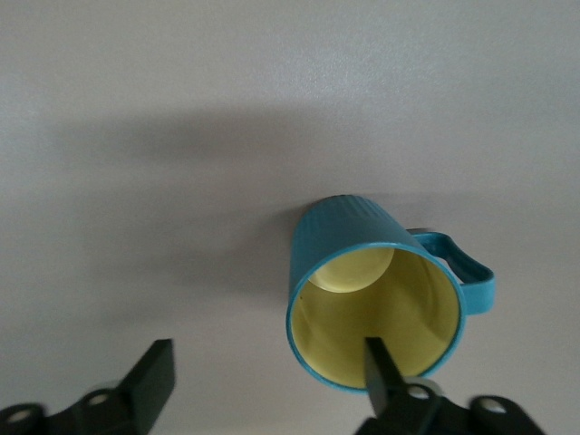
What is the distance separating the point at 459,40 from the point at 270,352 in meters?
0.25

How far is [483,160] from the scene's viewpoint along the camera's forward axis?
22.7cm

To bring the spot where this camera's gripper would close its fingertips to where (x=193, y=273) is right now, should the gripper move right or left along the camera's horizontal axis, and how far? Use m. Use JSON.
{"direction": "left", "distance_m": 0.059}

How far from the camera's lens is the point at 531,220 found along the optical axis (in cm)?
24.0

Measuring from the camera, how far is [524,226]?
241mm

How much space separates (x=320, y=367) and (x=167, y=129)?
0.544ft

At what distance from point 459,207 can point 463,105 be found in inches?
2.62

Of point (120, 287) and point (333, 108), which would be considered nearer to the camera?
point (333, 108)

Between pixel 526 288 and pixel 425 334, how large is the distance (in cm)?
12.8

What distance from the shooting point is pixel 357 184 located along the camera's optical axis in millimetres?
231

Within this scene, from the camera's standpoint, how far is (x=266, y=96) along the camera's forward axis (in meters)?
0.21

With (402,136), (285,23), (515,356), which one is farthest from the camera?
(515,356)

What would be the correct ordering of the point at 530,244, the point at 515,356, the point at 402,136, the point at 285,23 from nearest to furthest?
the point at 285,23 → the point at 402,136 → the point at 530,244 → the point at 515,356

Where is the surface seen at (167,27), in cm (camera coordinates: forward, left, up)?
(20.1, 7.2, 11.1)

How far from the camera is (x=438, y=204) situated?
0.24 metres

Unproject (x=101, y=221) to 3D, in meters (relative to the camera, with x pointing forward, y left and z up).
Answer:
(0.236, 0.129, -0.002)

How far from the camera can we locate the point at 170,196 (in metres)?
0.23

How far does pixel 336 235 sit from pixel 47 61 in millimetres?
198

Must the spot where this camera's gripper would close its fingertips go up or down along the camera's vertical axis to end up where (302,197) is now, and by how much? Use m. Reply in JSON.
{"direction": "up", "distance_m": 0.074}

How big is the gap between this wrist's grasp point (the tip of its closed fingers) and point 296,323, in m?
0.02

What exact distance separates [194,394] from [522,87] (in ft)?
1.05

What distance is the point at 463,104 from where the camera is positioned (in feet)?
0.71

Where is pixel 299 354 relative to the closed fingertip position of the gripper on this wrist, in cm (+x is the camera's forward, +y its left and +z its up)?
(0.2, -1.4, -0.5)

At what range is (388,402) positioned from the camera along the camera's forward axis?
0.11 meters

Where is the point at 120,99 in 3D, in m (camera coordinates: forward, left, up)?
(0.213, 0.105, 0.073)

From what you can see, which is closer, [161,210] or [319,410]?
[161,210]

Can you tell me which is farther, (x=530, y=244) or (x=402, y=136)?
(x=530, y=244)
